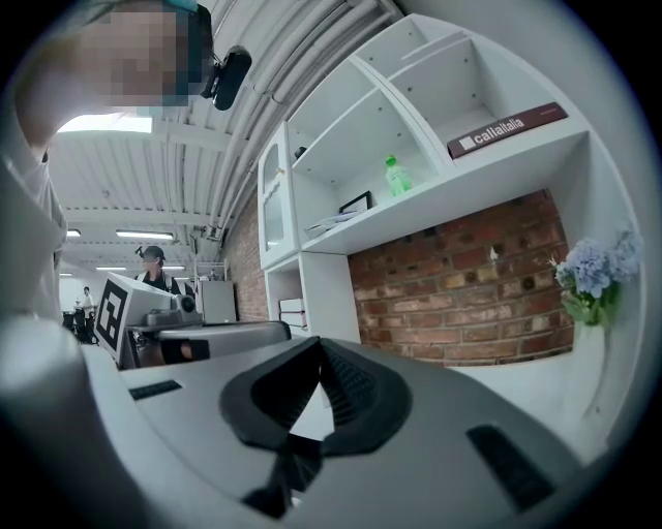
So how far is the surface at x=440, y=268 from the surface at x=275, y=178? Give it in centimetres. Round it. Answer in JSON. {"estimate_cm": 69}
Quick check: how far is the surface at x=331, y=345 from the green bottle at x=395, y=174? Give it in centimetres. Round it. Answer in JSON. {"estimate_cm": 45}
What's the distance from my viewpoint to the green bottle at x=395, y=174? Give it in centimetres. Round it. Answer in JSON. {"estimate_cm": 37}
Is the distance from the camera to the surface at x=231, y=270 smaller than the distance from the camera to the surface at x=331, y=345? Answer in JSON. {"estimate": false}
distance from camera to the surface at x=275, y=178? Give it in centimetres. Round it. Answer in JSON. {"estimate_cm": 58}
